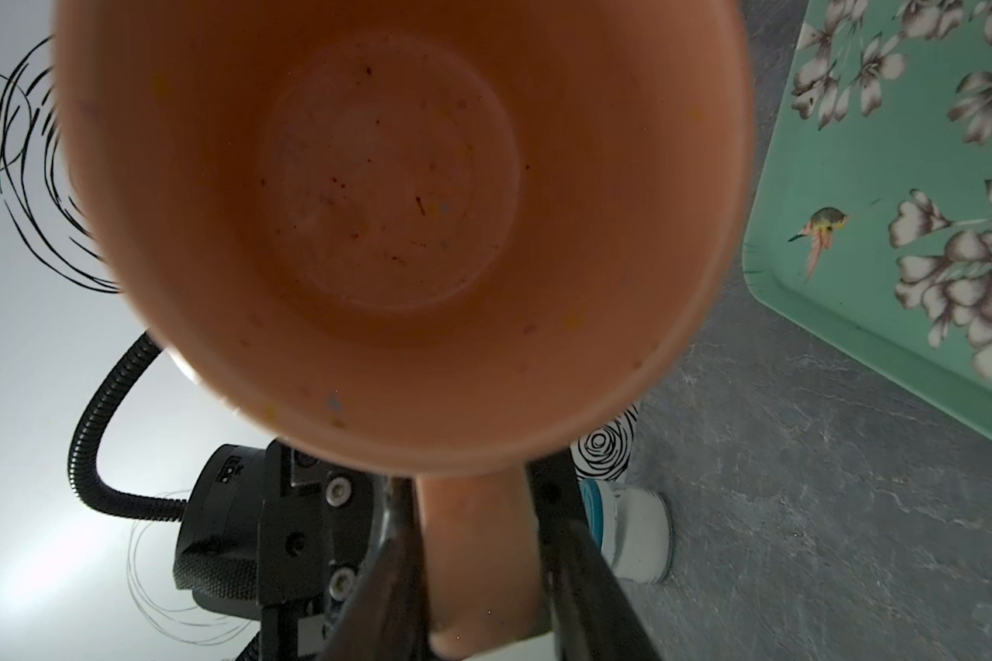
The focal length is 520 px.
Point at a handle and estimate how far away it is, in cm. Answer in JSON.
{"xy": [484, 562], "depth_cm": 7.9}
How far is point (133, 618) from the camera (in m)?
0.695
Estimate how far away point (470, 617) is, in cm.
7.8
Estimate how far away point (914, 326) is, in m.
0.288
